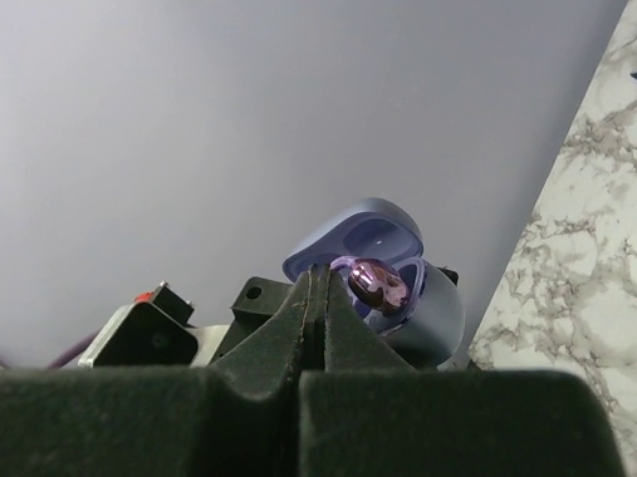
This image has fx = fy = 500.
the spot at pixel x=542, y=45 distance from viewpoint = 733 mm
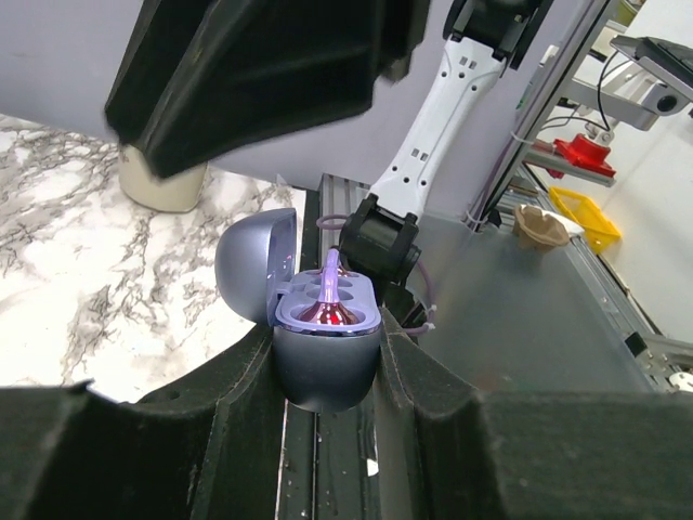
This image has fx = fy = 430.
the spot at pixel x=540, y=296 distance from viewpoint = 713 mm
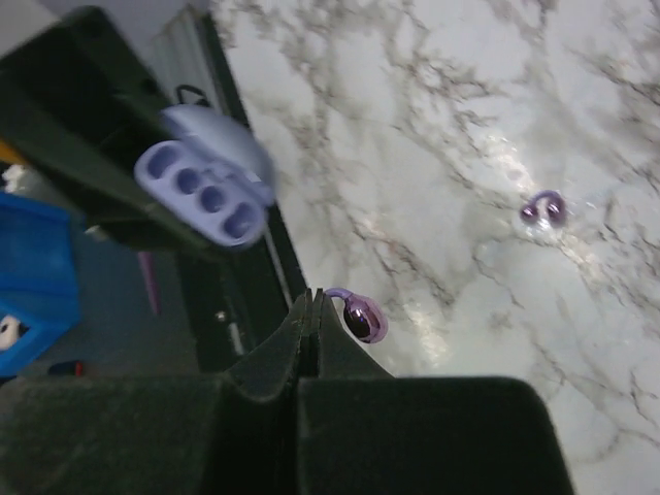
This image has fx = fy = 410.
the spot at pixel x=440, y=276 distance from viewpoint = 326 mm
